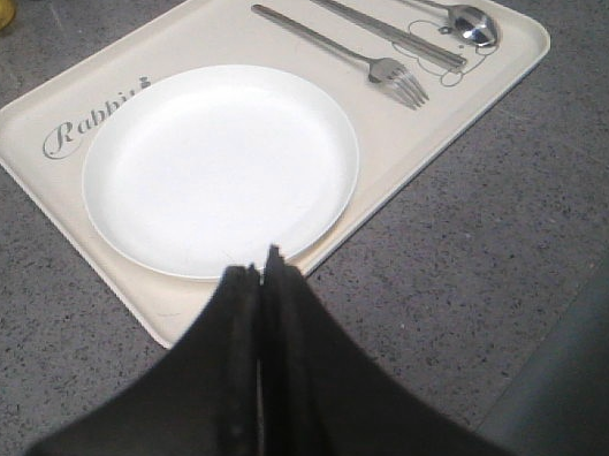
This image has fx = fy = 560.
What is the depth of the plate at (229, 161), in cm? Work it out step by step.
Actual span ≈ 18.2 cm
Edge pixels: (85, 204), (354, 135)
Span in pixels = sqrt((354 - 85)^2 + (204 - 135)^2) = 278 px
Depth = focal length * actual span / span in pixels = 560 * 18.2 / 278 = 36.7 cm
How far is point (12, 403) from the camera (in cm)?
30.6
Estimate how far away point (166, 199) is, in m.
0.377
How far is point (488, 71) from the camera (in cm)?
43.9
